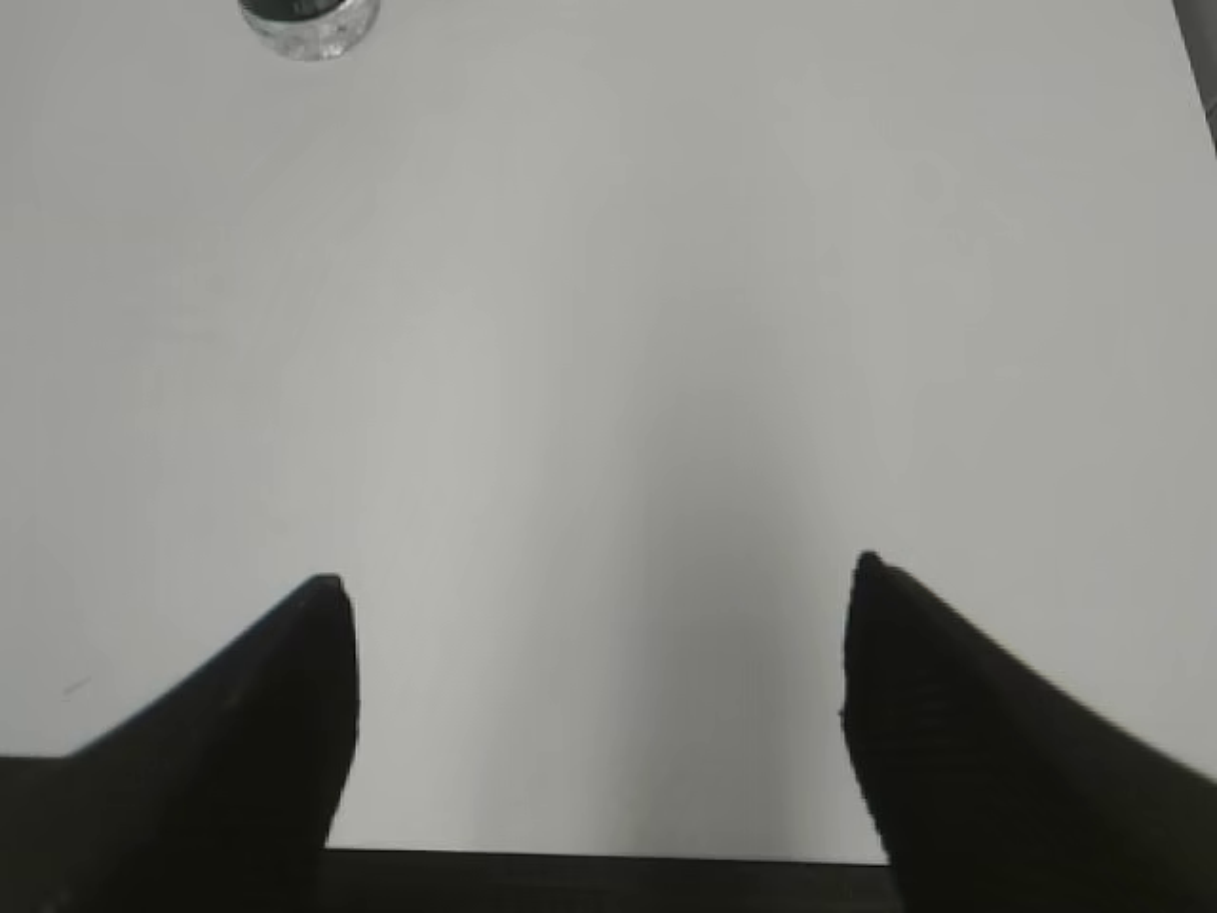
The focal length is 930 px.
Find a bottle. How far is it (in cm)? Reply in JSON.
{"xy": [301, 29], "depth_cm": 44.7}
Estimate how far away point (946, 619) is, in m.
0.102
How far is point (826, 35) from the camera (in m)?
0.473
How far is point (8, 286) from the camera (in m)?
0.394
